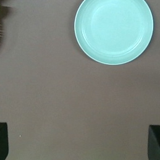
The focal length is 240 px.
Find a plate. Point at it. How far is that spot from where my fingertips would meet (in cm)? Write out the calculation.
Where the fingertips would meet: pixel (78, 138), depth ≈ 16.4 cm
Plate: pixel (113, 25), depth ≈ 62.6 cm
Forward = object depth - fingertip depth = 62.6 - 16.4 = 46.2 cm
Right of the fingertips ≈ 6.4 cm
Down from the fingertips ≈ -12.0 cm
Straight-line distance = sqrt(forward^2 + right^2 + down^2) = sqrt(46.2^2 + 6.4^2 + (-12.0)^2) = 48.2 cm
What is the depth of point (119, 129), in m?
0.69
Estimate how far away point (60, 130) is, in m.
0.69
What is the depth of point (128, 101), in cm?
66.9
